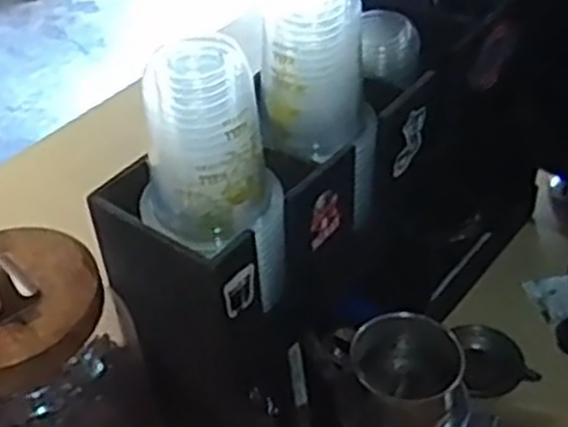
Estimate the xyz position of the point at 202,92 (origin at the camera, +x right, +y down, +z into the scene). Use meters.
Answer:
(-0.047, -0.069, 0.480)

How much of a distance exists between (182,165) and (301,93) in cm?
10.9

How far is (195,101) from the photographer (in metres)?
0.482

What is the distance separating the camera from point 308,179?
530 millimetres

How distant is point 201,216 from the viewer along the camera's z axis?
50.7 centimetres

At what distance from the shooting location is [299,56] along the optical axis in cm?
54.6

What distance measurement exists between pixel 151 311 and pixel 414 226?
25.0 centimetres

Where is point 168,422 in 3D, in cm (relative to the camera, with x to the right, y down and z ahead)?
(-8.9, 16.2, 63.6)

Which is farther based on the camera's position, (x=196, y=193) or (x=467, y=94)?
(x=467, y=94)

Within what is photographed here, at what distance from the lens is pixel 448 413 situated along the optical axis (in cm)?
58.0

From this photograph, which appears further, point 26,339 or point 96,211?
point 96,211

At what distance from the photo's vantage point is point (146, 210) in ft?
1.746

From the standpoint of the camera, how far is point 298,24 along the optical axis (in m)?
0.550

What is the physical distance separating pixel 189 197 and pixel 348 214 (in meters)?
0.133

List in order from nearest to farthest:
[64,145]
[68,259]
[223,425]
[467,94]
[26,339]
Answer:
[26,339]
[68,259]
[223,425]
[467,94]
[64,145]

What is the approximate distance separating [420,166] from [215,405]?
0.255 meters

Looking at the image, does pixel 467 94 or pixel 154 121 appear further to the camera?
pixel 467 94

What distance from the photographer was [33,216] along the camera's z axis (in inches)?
35.20

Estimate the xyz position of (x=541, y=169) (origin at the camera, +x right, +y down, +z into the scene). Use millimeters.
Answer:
(251, -42, 833)

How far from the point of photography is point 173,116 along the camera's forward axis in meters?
0.486

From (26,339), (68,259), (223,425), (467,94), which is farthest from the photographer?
(467,94)

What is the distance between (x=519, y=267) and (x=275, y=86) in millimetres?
359

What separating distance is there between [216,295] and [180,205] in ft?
0.196
